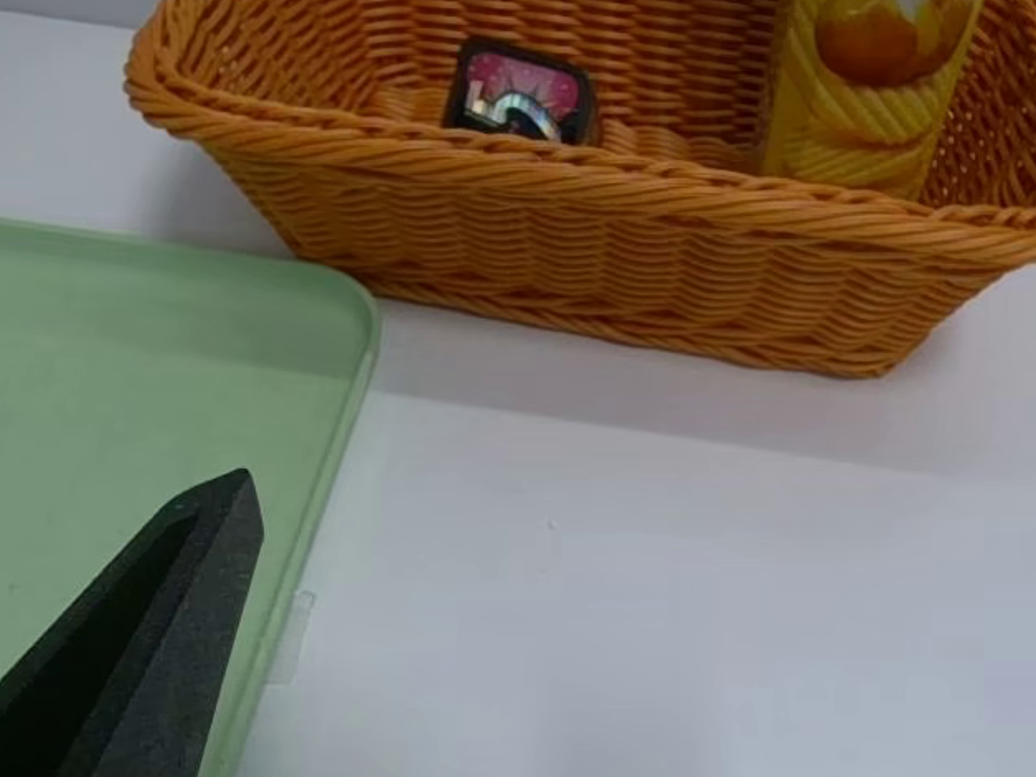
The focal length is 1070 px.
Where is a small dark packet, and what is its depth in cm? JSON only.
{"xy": [518, 91], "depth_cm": 31.9}
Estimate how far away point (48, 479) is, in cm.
32.3
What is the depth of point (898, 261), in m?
0.308
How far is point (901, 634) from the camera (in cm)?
31.7
